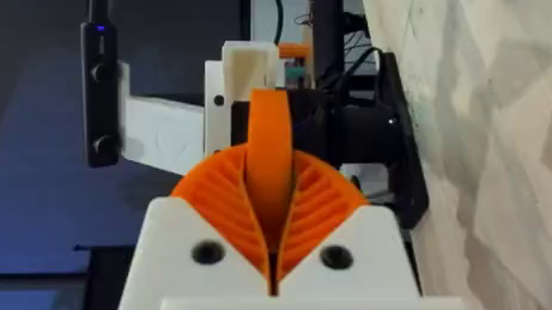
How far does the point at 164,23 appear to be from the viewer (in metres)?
2.473

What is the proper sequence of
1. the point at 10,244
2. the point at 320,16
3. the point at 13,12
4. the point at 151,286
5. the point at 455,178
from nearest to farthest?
the point at 151,286, the point at 455,178, the point at 320,16, the point at 10,244, the point at 13,12

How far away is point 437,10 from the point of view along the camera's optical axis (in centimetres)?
37.9

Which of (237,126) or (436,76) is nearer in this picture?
(237,126)

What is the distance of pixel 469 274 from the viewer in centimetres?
33.8

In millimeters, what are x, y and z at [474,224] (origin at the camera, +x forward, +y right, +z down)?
(329, 145, 51)

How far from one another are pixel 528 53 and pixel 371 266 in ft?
0.678

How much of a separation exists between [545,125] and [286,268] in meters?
0.197

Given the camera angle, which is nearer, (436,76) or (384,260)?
(384,260)

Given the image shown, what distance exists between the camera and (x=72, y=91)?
2.389m

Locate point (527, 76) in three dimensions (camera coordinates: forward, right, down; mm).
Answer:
(258, 146, -46)

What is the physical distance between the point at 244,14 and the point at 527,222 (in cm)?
241.1

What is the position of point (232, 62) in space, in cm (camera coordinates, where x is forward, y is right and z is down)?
(26.8, -2.7, -5.7)

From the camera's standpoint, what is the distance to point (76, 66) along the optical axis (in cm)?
242.5

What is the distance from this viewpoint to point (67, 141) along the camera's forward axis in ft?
7.629

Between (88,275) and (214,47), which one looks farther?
(214,47)

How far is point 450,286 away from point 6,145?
2.520m

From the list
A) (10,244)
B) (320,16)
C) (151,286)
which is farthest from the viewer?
(10,244)

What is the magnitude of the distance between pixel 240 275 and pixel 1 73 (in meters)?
2.815

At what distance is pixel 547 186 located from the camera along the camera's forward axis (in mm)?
244

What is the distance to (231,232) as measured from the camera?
12.2cm

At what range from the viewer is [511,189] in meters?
0.278

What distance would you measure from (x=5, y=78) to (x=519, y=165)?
2.745m
